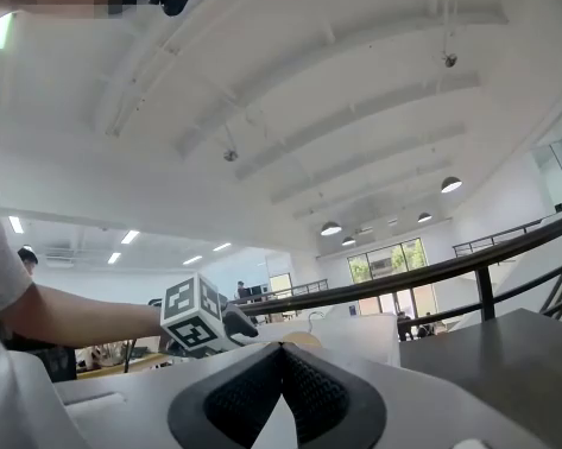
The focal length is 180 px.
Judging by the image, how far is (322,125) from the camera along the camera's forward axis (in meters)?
3.186

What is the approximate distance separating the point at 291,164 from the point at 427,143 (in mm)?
3331

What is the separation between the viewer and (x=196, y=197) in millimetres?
3094

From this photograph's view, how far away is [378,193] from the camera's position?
534.1 cm

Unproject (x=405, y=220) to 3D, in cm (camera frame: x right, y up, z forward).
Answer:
(431.6, 25.4, 553.8)

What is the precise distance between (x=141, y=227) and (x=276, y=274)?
13.334 ft

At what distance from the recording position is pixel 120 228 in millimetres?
1917

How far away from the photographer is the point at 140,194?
2.175 metres

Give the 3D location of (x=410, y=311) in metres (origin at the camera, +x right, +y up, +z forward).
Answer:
(5.102, -3.266, 5.566)

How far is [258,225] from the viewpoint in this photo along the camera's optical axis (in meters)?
4.484

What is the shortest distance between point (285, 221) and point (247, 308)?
187.78 inches

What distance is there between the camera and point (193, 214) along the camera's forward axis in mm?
2927

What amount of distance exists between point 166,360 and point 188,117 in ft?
9.880

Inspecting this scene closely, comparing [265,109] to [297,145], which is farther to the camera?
[297,145]

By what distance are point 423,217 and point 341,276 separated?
3.510 meters

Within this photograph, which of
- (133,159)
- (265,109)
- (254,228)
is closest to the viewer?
(133,159)

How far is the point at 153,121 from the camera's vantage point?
2200 millimetres

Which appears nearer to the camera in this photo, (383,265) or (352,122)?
(352,122)

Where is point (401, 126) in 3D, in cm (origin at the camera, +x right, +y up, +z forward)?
(252.9, 218.5, 328.1)

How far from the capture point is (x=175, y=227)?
253.3 centimetres

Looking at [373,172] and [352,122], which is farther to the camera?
[373,172]

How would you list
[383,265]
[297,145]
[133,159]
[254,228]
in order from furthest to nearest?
1. [383,265]
2. [254,228]
3. [297,145]
4. [133,159]

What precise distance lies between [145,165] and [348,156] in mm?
4128
